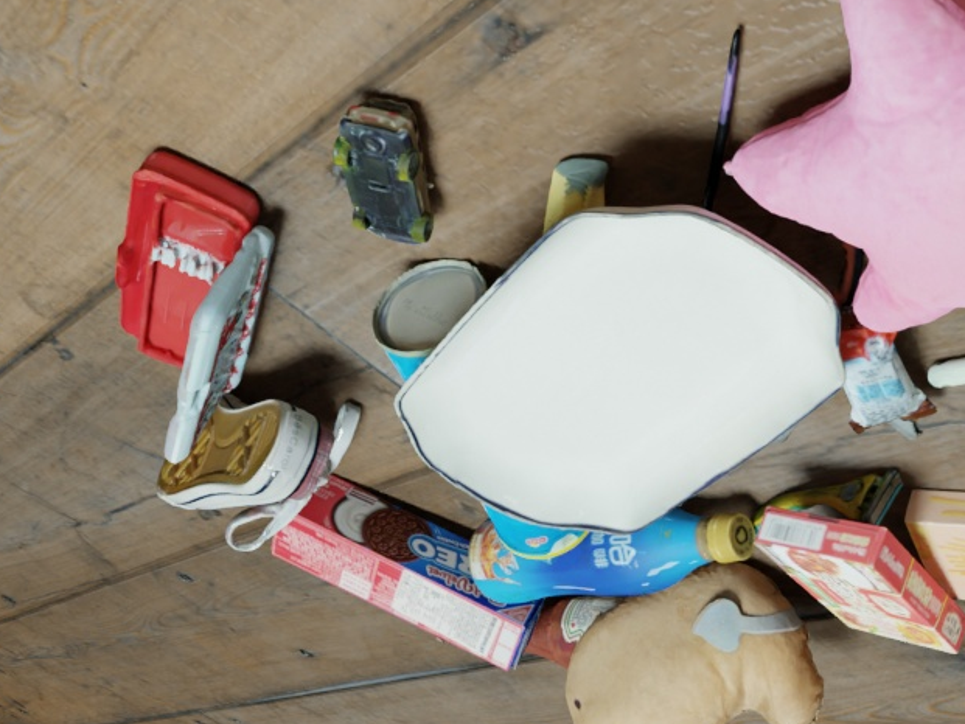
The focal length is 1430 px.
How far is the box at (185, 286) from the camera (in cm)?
87.0
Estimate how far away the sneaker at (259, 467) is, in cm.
98.2
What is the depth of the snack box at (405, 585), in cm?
106.9
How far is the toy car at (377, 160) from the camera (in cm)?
73.0
